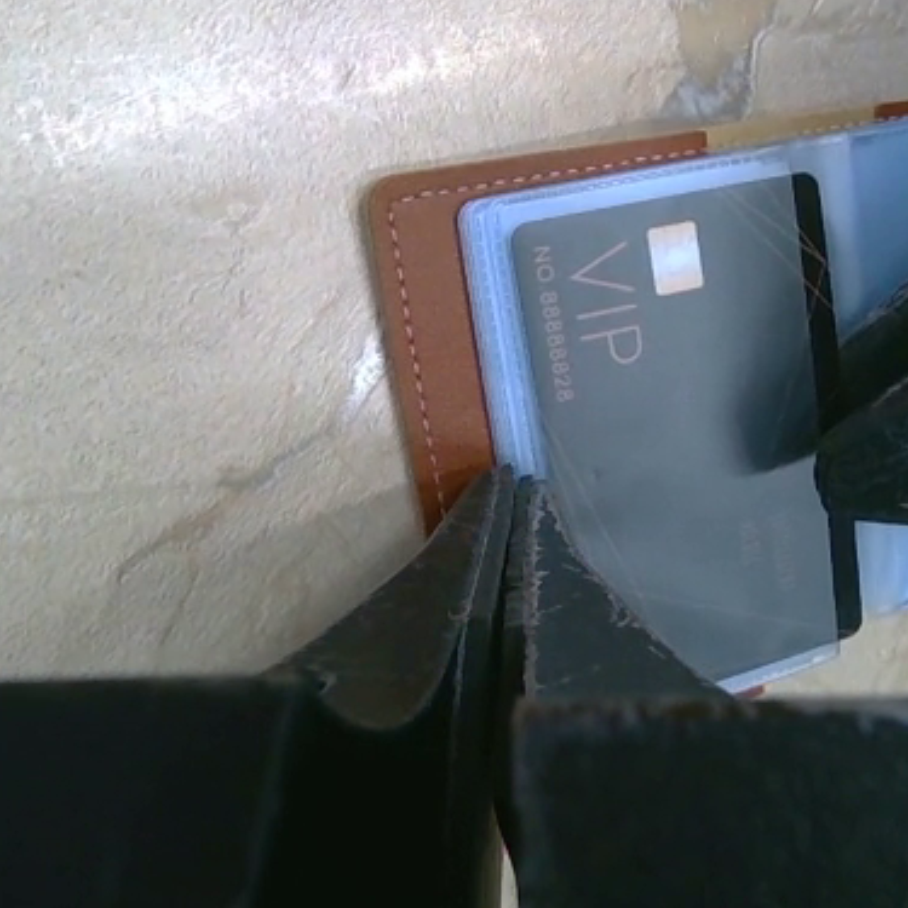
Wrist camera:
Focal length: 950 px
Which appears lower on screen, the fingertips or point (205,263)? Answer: the fingertips
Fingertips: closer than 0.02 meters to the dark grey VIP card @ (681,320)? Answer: no
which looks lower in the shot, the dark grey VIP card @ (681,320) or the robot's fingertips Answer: the robot's fingertips
